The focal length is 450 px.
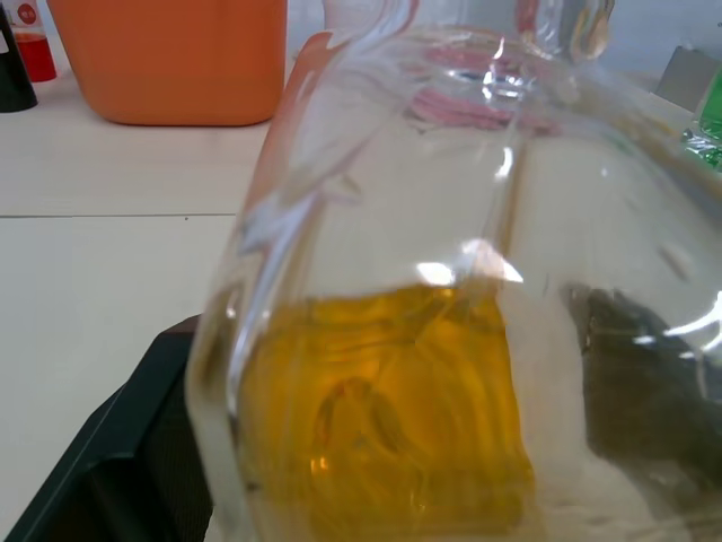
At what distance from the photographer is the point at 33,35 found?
14.51 inches

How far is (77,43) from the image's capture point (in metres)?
0.293

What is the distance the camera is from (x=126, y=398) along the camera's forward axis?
0.058 meters

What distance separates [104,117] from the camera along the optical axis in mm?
328

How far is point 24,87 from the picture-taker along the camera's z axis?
337 millimetres
